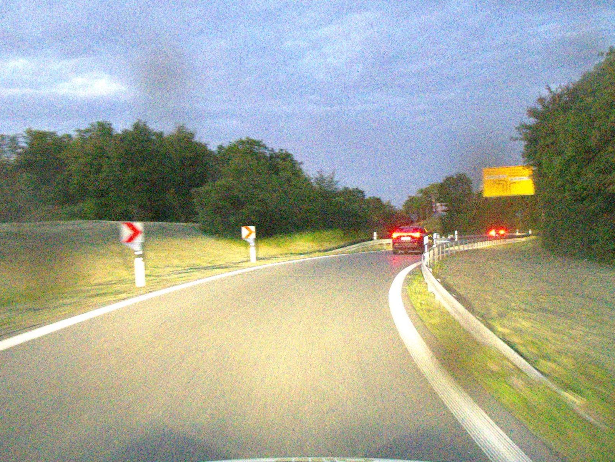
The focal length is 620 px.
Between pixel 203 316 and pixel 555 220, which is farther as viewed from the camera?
pixel 555 220

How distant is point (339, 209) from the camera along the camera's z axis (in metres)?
55.2

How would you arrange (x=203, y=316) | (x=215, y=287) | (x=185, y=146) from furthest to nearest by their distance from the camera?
(x=185, y=146)
(x=215, y=287)
(x=203, y=316)

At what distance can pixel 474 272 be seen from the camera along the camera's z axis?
22.3 meters

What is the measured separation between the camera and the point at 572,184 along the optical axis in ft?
129

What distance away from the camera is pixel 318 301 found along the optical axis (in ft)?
44.8

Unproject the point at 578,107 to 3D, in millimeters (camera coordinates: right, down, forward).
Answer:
(16414, -7093, 38052)

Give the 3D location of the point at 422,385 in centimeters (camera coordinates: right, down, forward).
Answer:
(117, 150, 636)

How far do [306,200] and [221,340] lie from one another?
46.4m

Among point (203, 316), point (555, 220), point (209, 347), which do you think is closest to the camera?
point (209, 347)

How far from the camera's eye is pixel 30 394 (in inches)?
225

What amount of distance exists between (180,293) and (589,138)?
2799cm

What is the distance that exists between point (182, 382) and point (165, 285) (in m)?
10.9

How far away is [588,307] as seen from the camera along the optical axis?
12712mm

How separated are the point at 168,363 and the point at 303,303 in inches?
253

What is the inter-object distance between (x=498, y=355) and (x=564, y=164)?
33.3 metres

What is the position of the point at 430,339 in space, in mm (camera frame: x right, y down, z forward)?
(1812, 1520, 9207)

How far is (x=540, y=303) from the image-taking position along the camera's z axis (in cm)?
1400

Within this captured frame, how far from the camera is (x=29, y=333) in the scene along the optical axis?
29.2 feet

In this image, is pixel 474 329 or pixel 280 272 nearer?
pixel 474 329

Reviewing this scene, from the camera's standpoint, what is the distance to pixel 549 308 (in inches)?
501

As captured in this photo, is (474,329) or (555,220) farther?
(555,220)

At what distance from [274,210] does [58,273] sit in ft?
82.0
